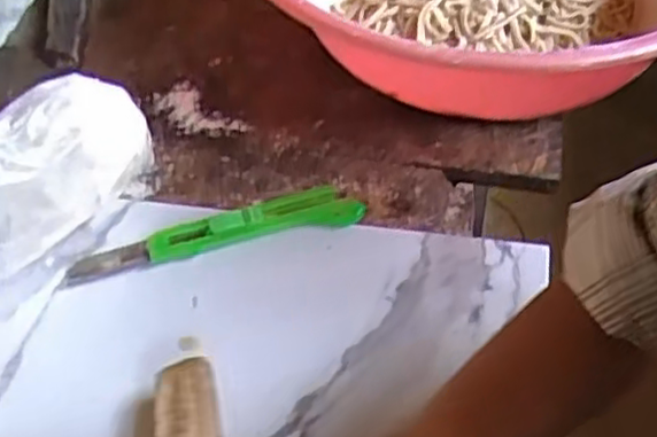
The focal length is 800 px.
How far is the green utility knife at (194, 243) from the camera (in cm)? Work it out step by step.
Opposite edges: (71, 268), (365, 203)
Physical size across the view ≈ 20.3 cm
Size in pixels = √((365 - 71)² + (268 - 203)²) = 301 px
Distance from the camera = focal length × physical size / size in pixels = 800 × 20.3 / 301 = 54.0 cm
